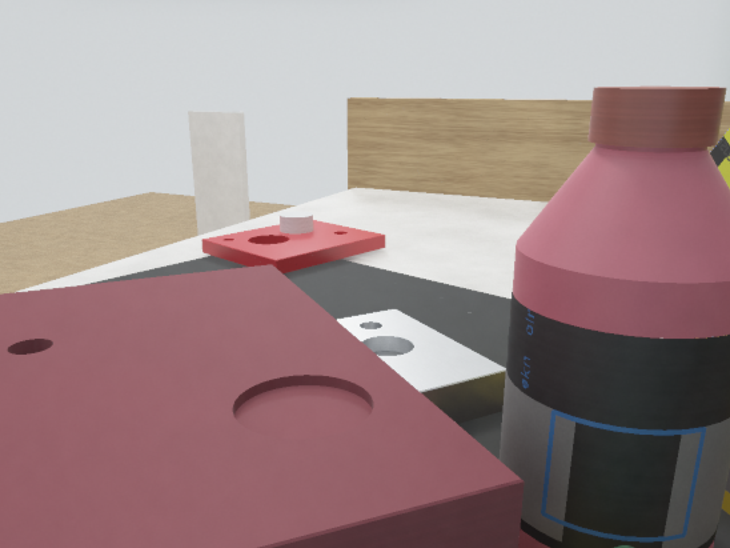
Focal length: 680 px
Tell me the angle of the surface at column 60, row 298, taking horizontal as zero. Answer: 0°
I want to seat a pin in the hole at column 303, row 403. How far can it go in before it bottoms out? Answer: 0.3cm
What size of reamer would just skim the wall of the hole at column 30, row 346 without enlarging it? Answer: 1.4cm
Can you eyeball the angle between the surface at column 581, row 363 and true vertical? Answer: 0°
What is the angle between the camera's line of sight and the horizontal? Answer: 16°
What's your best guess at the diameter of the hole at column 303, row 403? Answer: 3.8cm
